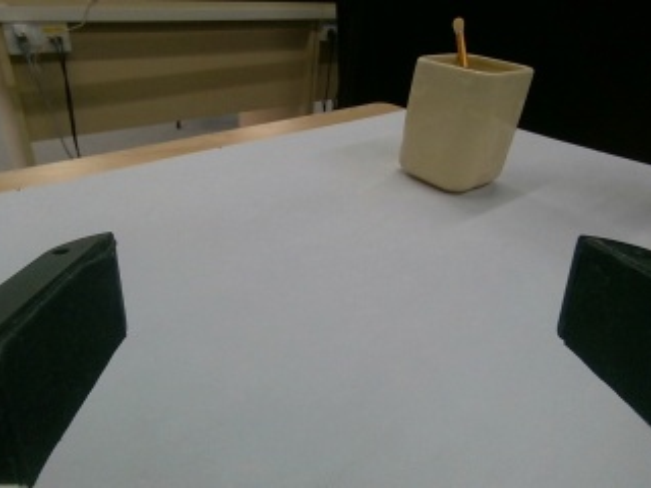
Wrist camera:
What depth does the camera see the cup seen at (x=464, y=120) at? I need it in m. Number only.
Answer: 0.388
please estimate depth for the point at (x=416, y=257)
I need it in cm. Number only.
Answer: 32.9
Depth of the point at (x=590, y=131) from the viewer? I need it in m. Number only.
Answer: 0.977
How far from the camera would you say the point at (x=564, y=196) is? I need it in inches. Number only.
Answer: 17.7
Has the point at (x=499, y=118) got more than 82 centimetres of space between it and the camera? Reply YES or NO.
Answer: NO
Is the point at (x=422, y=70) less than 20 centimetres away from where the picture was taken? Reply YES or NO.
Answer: NO
